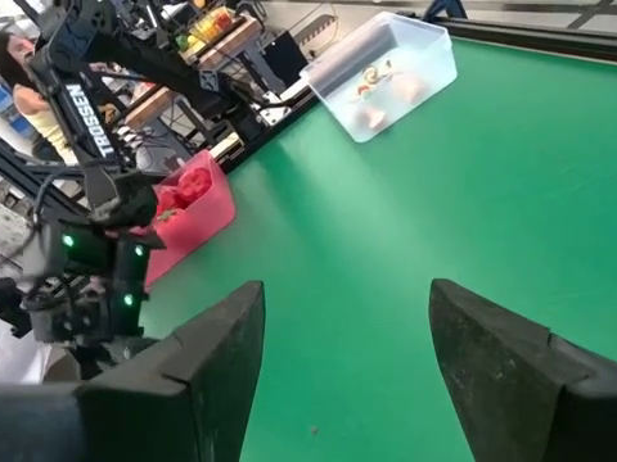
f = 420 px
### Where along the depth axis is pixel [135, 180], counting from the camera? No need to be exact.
approximately 20 inches

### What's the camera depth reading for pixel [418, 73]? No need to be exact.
approximately 23 inches

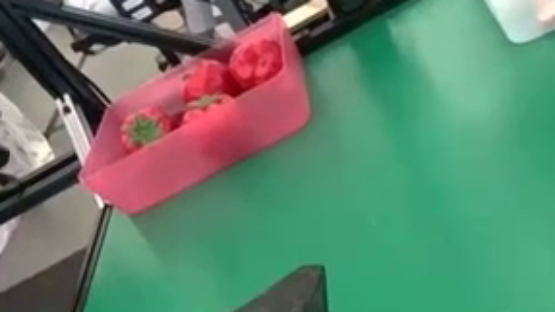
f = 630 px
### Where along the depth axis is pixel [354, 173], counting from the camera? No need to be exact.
approximately 22 inches

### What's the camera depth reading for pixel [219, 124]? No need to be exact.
approximately 27 inches

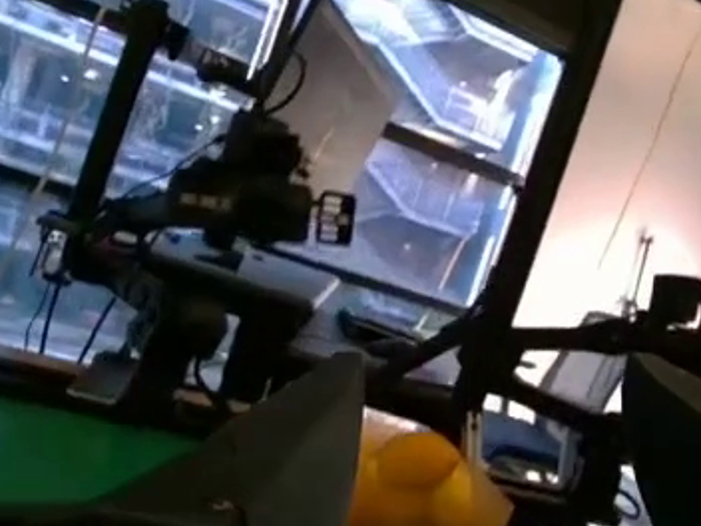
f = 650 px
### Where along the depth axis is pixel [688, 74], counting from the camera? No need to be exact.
approximately 104 inches

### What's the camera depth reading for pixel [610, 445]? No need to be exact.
approximately 34 inches

